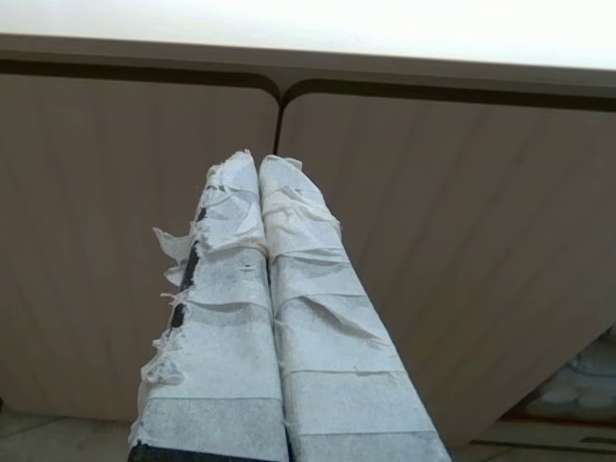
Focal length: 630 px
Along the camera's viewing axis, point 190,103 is 48 centimeters out.
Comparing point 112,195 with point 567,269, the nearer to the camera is point 112,195.
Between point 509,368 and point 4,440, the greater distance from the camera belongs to point 4,440.
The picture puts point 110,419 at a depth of 115 centimeters.
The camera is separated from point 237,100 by 48 centimeters.
